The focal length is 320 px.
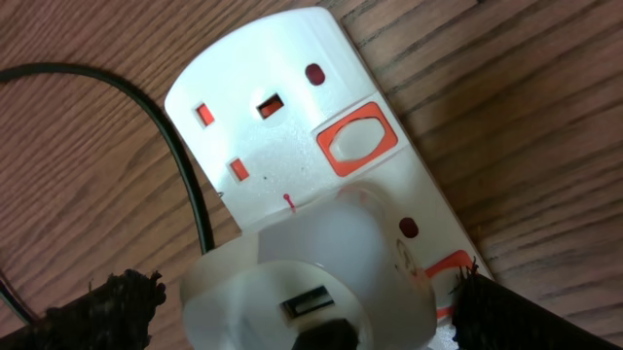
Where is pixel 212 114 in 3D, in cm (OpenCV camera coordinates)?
(-3.3, -2.0, 10.7)

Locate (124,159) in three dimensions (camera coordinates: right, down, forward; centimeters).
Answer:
(-9.2, -0.7, 15.6)

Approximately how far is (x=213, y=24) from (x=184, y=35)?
15mm

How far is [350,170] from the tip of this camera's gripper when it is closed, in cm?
3.8

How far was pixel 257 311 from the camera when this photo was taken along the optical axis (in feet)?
0.253

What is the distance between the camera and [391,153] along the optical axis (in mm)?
97

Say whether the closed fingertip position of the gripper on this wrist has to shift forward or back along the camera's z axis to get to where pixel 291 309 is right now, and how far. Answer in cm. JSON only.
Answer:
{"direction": "back", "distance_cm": 2.0}

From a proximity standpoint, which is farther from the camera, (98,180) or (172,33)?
(98,180)

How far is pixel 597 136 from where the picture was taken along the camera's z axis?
9.9cm

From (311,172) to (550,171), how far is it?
3.14 inches

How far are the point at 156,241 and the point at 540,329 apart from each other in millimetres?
160

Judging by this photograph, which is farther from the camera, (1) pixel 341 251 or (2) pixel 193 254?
(2) pixel 193 254

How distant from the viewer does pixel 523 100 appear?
102mm

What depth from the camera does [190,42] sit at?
132 millimetres

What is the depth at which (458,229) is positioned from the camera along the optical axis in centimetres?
9.9

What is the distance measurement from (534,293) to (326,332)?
0.299 feet

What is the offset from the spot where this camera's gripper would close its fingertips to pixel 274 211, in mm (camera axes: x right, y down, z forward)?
(-12, -22, 12)

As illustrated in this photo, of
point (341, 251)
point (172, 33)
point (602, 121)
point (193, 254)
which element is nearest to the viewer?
point (341, 251)

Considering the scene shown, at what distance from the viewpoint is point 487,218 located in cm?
11.3

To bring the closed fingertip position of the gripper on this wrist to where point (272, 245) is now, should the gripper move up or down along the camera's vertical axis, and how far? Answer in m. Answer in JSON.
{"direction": "up", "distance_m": 0.017}

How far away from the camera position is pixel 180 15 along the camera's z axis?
0.130 m

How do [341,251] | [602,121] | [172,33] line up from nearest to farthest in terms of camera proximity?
[341,251] < [602,121] < [172,33]

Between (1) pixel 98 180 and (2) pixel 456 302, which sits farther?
(1) pixel 98 180

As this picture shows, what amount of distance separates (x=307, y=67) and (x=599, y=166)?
98 mm

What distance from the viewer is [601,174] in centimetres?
10.0

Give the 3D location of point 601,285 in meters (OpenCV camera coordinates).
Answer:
(0.101, 0.038, 0.108)

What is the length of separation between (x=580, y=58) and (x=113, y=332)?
0.500 feet
